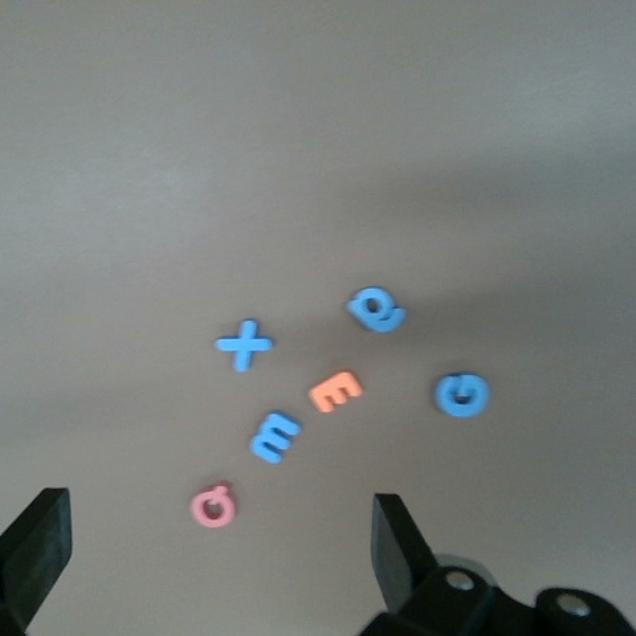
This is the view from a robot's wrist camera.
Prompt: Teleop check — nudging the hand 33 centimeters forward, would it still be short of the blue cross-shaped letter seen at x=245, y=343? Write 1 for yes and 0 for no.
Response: 0

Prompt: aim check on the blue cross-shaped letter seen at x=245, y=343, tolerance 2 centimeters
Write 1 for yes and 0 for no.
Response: 0

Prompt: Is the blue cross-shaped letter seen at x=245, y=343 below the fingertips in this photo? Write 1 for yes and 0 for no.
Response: 0

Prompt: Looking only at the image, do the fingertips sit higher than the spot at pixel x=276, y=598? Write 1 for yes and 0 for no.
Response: 1

